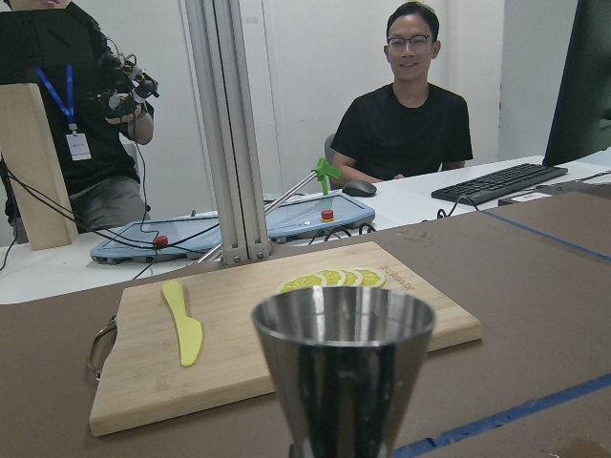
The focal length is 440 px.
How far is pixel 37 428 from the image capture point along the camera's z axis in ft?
1.13

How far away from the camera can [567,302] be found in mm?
449

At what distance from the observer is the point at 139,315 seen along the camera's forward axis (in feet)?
1.54

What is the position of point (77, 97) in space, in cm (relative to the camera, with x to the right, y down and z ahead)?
(-72.5, -42.5, 140.7)

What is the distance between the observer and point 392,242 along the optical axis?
2.130 feet

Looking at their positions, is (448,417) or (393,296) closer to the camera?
(393,296)

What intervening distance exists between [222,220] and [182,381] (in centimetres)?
27.2

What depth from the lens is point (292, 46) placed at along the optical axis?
244.6 centimetres

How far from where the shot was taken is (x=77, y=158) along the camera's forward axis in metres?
1.40

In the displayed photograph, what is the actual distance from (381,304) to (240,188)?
0.46 metres

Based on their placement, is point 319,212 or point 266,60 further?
point 266,60

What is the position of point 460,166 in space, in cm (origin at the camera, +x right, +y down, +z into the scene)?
(59.7, -25.1, 171.6)

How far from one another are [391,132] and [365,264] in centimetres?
123.5

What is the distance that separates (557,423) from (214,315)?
309 millimetres

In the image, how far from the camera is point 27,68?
1.00 metres

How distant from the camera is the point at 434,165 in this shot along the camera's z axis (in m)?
1.69

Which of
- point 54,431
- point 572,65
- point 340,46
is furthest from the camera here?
point 340,46

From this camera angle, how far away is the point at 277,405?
0.34 m

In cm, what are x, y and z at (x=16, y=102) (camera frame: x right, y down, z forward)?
(-66.8, -29.8, 102.0)

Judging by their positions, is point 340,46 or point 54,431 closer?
point 54,431

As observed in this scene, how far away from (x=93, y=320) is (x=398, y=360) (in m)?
0.48

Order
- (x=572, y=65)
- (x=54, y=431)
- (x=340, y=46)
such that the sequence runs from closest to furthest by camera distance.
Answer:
1. (x=54, y=431)
2. (x=572, y=65)
3. (x=340, y=46)

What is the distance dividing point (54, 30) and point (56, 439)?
98.0 cm
